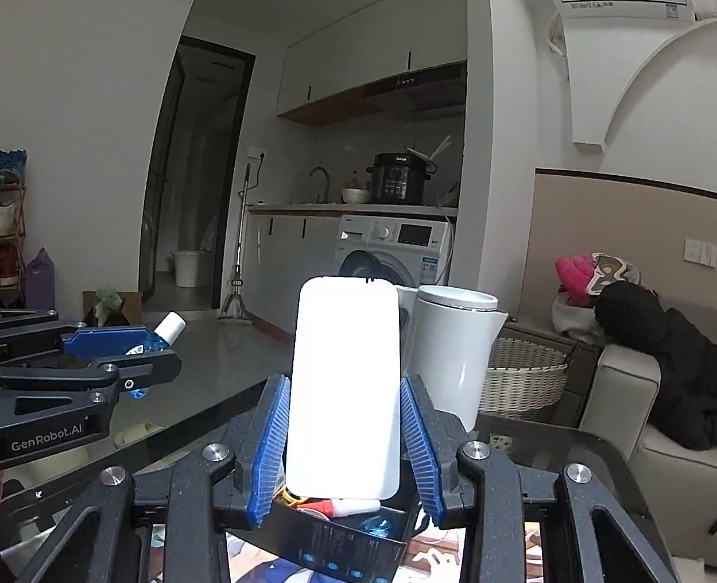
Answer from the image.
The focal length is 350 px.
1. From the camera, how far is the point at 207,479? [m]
0.07 m
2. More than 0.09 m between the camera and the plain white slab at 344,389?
Yes
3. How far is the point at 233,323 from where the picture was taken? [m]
2.54 m
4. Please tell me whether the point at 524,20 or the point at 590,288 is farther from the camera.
The point at 524,20
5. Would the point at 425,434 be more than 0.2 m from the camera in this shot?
No
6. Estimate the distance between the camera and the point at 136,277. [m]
1.60 m
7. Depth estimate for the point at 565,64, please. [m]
1.37 m
